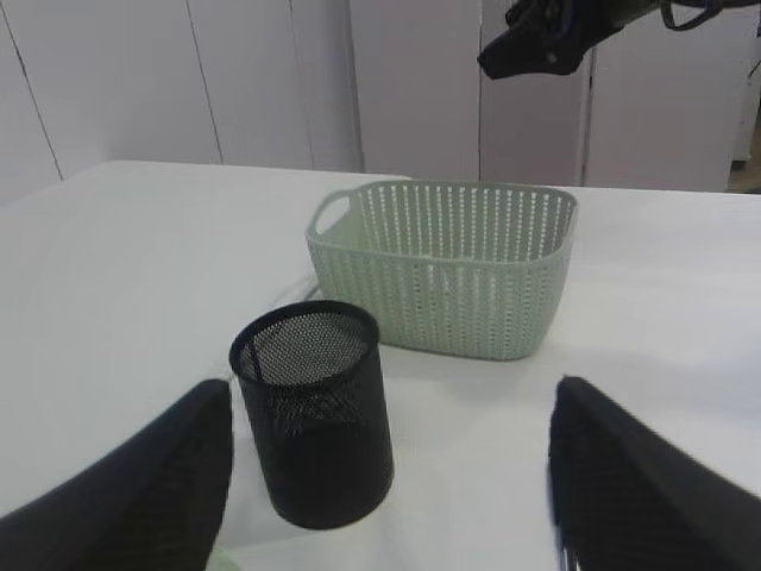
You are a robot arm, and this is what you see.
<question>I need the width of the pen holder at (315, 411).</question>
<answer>I'd estimate 76 mm.</answer>
